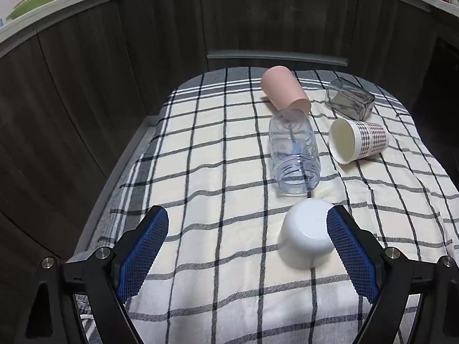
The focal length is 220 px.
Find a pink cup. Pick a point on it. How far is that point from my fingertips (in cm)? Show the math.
Where the fingertips would meet: at (247, 205), depth: about 13.1 cm
Pink cup: at (278, 83), depth: about 41.1 cm
Ahead = object depth - fingertip depth = 41.1 - 13.1 = 28.0 cm
Right of the fingertips: about 6.1 cm
Down from the fingertips: about -15.9 cm
Total distance = sqrt(ahead^2 + right^2 + down^2) = sqrt(28.0^2 + 6.1^2 + (-15.9)^2) = 32.8 cm
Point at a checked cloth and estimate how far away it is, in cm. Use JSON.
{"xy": [218, 300], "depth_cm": 19.4}
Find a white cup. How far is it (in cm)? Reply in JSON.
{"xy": [352, 140], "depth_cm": 29.9}
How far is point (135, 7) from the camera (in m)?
0.69
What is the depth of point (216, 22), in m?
0.75
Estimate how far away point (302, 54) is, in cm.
81.5
